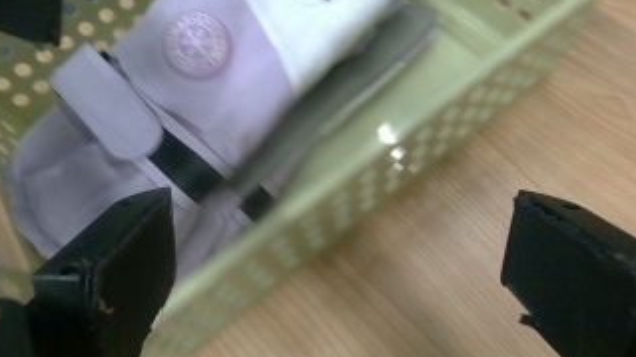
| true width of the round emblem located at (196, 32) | 3 cm |
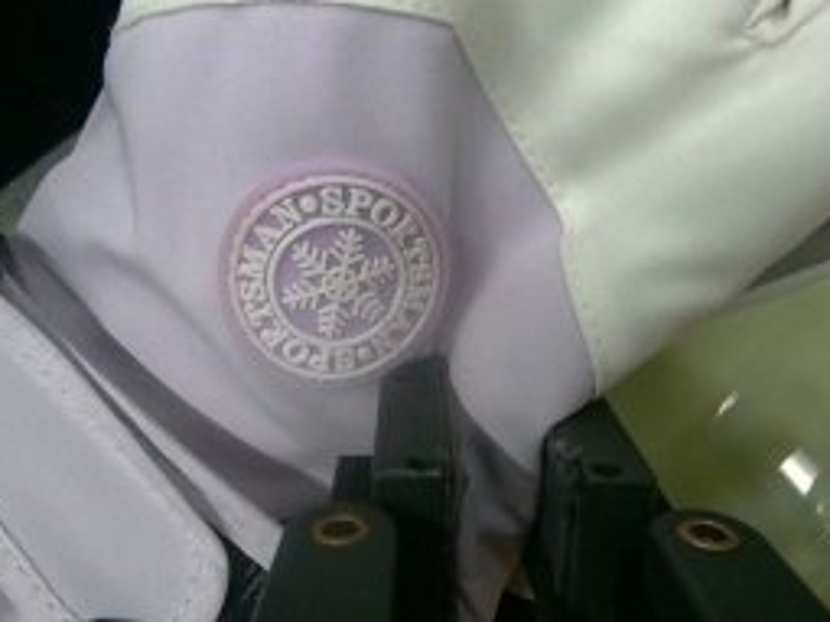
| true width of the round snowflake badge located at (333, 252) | 3 cm |
